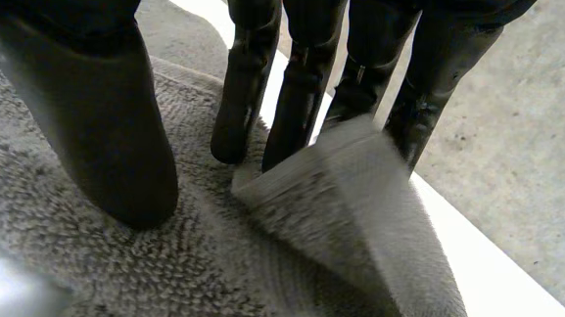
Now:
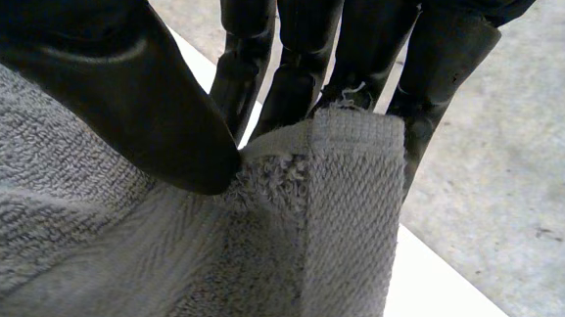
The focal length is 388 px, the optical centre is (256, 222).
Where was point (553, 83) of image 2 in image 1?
out of view
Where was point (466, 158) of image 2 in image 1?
[533, 149]
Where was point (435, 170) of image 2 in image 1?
[499, 161]
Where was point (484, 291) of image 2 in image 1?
[540, 281]
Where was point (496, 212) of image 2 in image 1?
[561, 205]
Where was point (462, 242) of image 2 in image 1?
[521, 232]
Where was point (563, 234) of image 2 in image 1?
out of view
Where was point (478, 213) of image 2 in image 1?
[541, 205]
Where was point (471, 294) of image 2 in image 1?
[528, 283]
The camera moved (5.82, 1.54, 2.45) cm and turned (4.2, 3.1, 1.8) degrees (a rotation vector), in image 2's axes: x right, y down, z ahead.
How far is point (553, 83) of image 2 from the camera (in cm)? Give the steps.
Match in image 1: out of view, so can't triangulate
Depth ≈ 44.5 cm
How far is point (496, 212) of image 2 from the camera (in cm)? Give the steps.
Match in image 1: (561, 205)
Lens distortion: small
Without the rotation = (561, 205) rotated by (-4.2, -3.1, -1.8) degrees = (528, 225)
Disparity in x = 528 − 496 = 32 px
Pixels from centre = 528 − 256 = 272 px
Depth = (focal length × move right − pixels from centre × move ahead) ÷ disparity = (388 × 5.82 − 272 × 2.45) ÷ 32 = (2258.16 − 666.4) ÷ 32 = 1591.76 ÷ 32 = 49.7 cm
